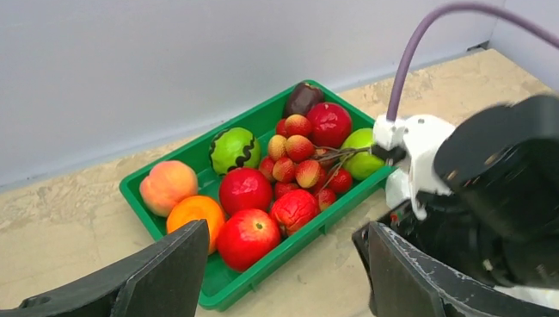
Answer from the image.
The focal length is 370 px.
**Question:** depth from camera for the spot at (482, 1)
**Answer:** 766 millimetres

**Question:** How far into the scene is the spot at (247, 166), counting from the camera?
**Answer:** 555 millimetres

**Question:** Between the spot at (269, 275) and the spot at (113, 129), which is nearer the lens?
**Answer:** The spot at (269, 275)

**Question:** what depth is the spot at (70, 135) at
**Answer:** 645 millimetres

